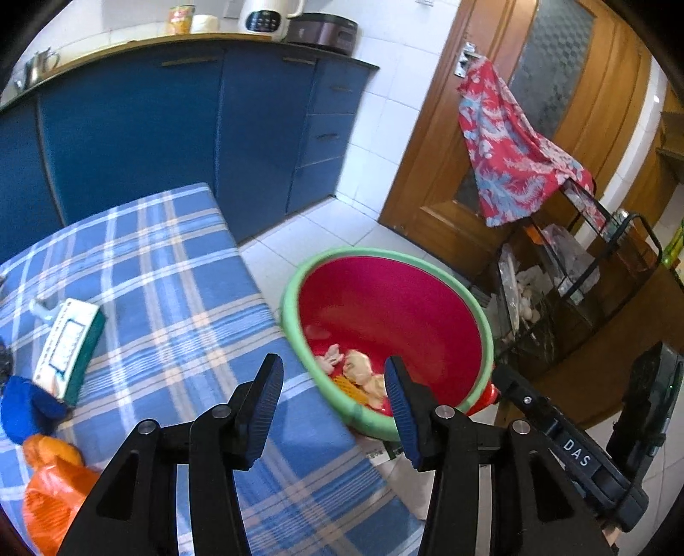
Q1. How far is the table at <180, 274> from where the picture was taken, in mm? Roughly is fine. Digits only.
A1. 222

Q2. How far is the spot at pixel <379, 239> from where the picture was taken, in mm? Roughly is fine. Digits only.
A2. 1291

Q3. How far is the spot at pixel <369, 235> from where the picture was taken, in mm? Roughly is fine. Digits only.
A3. 1295

Q4. How far is the spot at pixel <279, 475> from where the picture was taken, in mm? Roughly is fine. Digits only.
A4. 141

Q5. How far is the spot at pixel <303, 381> from where the picture was taken, in mm? Roughly is fine. Digits only.
A5. 190

Q6. How far is the spot at pixel <202, 419> from where the picture was taken, in mm? Roughly is fine. Digits only.
A6. 68

Q7. Let me check the distance from the spot at pixel <266, 184> to the table at <180, 274>. [mm] Roughly is fine. Digits only.
A7. 803

Q8. Ranking the spot at pixel <266, 184> and the spot at pixel <470, 347> by distance from the camera, which comes out farther?
A8. spot at pixel <266, 184>

